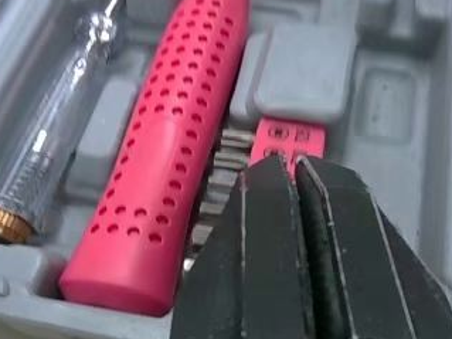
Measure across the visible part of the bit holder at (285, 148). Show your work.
Actual size ≈ 1.5 cm
Endpoints: (254, 142), (322, 156)
Size in pixels = √((322 - 254)² + (156 - 142)²) = 69 px
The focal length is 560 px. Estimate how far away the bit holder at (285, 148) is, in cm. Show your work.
Depth = focal length × actual size / size in pixels = 560 × 1.5 / 69 = 12.2 cm
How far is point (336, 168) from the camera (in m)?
0.100
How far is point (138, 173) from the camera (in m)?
0.116
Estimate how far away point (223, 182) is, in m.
0.125
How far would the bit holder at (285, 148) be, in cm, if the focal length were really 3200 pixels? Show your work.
Depth = focal length × actual size / size in pixels = 3200 × 1.5 / 69 = 69.6 cm
